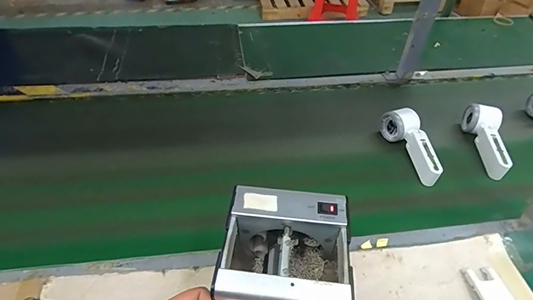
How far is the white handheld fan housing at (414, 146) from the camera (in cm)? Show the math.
Endpoints: (385, 112), (439, 177)
Actual size ≈ 15.9 cm
Apparent size = sqrt((439 - 385)^2 + (177 - 112)^2) = 85 px
Focal length ≈ 340 px
Depth = focal length * actual size / apparent size = 340 * 15.9 / 85 = 63.6 cm
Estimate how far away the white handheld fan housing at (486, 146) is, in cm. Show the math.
Endpoints: (471, 103), (509, 170)
Actual size ≈ 14.8 cm
Apparent size = sqrt((509 - 471)^2 + (170 - 103)^2) = 77 px
Depth = focal length * actual size / apparent size = 340 * 14.8 / 77 = 65.4 cm
